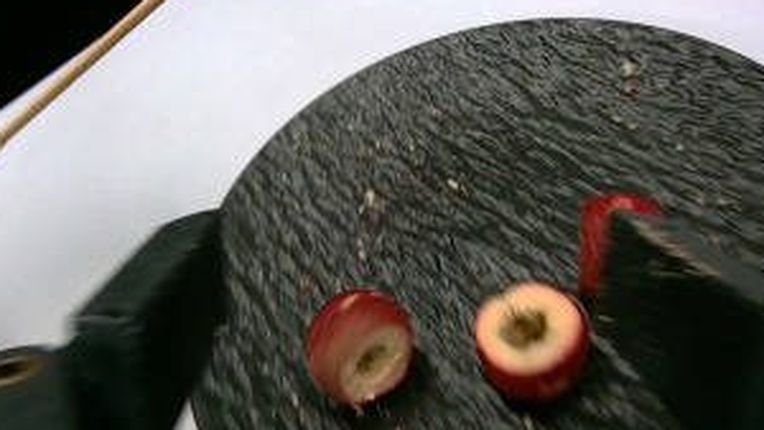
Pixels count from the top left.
Query: how wide the red fruit at 357,342 is? (in centimetres)
Result: It measures about 3.0cm.
Query: what depth is the red fruit at 357,342 at
(in centimetres)
Result: 14.9cm or so.
Query: Find the real distance, not the image one, between the red fruit at 357,342 and the black plate at 490,125. (in centimetres)
Result: Looks like 10.7cm.
